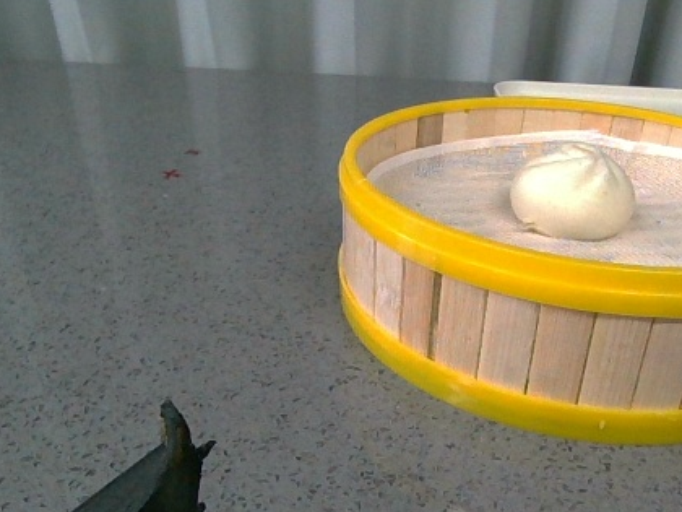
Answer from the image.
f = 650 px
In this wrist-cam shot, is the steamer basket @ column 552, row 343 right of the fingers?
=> Yes.
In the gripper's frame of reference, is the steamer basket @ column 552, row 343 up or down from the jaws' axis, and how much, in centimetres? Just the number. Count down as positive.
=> 4.2
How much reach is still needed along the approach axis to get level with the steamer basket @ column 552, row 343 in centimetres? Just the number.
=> 10.0
